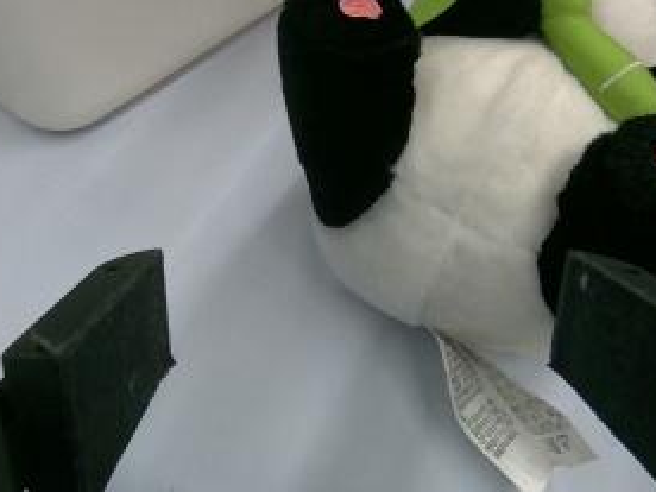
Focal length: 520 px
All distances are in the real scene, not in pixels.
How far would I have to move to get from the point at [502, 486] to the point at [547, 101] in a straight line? about 0.147 m
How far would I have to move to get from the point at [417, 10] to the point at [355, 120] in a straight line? about 0.054 m
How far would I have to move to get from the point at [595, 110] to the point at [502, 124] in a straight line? about 0.036 m
